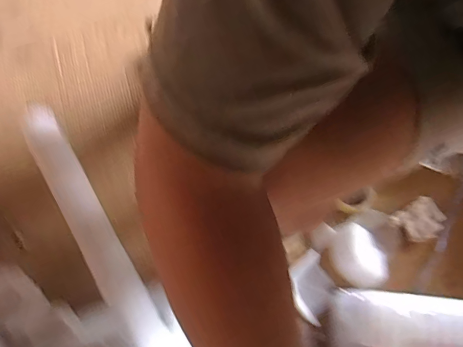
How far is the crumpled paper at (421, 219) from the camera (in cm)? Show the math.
Endpoints: (395, 226), (431, 198)
Real size ≈ 10.0 cm
Apparent size = √((431 − 395)² + (226 − 198)²) = 46 px
Focal length ≈ 380 px
Depth = focal length × real size ÷ apparent size = 380 × 10.0 ÷ 46 = 82.6 cm
